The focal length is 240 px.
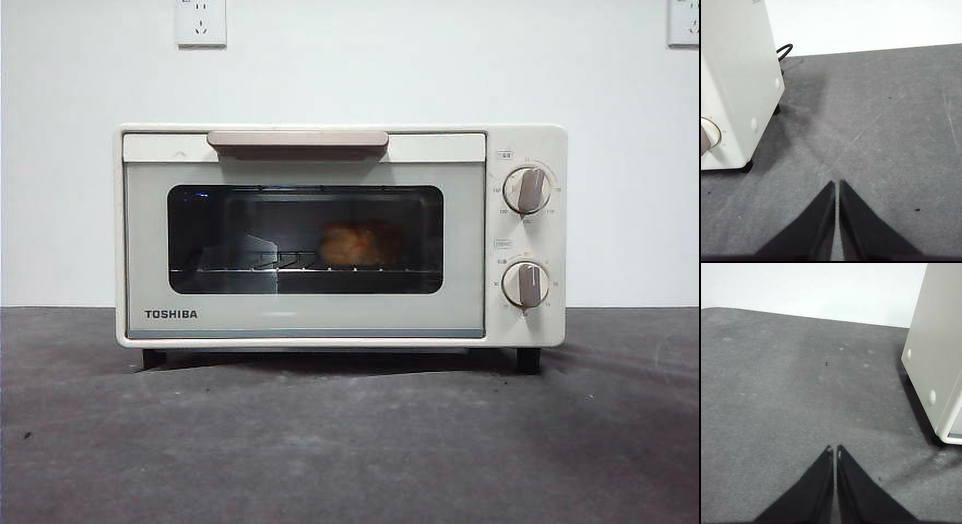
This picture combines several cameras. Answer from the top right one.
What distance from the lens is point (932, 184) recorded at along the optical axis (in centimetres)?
26.5

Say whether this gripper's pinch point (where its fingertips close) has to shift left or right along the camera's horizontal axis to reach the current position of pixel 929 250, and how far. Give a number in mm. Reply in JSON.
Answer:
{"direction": "right", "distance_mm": 80}

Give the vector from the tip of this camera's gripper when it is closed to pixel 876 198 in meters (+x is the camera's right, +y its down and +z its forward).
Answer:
(0.045, 0.042, 0.135)

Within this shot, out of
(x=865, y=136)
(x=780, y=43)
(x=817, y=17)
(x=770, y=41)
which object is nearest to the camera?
(x=865, y=136)

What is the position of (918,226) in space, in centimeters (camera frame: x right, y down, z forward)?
(8.0, 8.8, 22.6)

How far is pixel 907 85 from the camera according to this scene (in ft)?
1.555

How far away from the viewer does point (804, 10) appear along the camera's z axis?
620 mm

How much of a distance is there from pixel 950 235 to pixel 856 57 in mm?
508

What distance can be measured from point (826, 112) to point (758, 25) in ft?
0.544

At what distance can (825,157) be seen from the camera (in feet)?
1.054

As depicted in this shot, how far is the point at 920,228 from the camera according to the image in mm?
224

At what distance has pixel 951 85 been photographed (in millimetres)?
454

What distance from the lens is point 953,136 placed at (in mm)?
330

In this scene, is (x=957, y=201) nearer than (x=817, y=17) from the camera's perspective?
Yes

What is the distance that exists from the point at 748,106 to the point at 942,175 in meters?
0.234

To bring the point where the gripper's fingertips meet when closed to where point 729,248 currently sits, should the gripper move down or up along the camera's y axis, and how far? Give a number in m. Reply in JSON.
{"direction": "down", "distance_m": 0.079}

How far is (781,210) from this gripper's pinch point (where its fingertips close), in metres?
0.155

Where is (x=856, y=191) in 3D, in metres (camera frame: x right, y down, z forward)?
(0.027, 0.067, 0.269)

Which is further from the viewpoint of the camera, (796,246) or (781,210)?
(781,210)

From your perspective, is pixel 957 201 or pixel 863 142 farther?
pixel 863 142

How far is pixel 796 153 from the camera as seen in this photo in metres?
0.333

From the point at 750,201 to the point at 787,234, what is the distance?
0.215m

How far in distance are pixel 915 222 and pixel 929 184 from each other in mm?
53

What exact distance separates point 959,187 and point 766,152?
0.242m

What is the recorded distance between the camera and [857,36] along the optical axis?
650 millimetres

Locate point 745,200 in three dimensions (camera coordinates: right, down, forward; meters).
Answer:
(-0.095, 0.077, 0.274)

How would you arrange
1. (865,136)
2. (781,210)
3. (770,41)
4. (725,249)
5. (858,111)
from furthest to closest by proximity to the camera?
(858,111)
(770,41)
(865,136)
(781,210)
(725,249)
